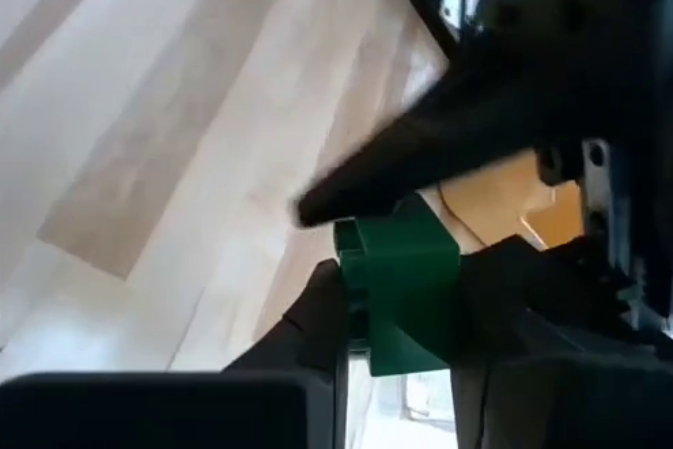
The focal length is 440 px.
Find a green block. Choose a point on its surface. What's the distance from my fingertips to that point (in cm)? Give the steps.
Where the fingertips would meet: pixel (377, 281), depth: about 10.9 cm
Green block: pixel (399, 252), depth: about 9.0 cm
Ahead = object depth - fingertip depth = 9.0 - 10.9 = -1.9 cm
Right of the fingertips: about 0.3 cm
Down from the fingertips: about -0.9 cm
Distance = sqrt(ahead^2 + right^2 + down^2) = sqrt((-1.9)^2 + 0.3^2 + (-0.9)^2) = 2.1 cm
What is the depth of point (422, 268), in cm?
9.1
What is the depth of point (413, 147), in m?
0.11
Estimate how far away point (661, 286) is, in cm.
11.6
